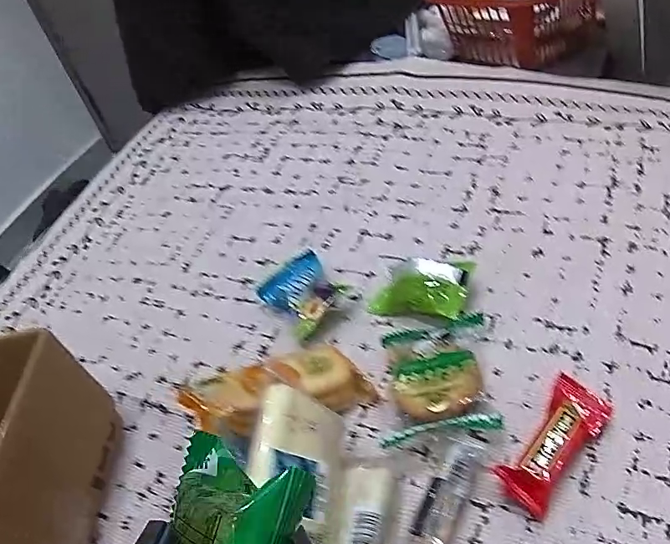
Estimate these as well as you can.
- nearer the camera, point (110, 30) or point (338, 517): Point (338, 517)
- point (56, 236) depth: 23 inches
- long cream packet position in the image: (294, 447)
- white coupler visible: N
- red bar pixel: (553, 443)
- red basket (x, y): (511, 17)
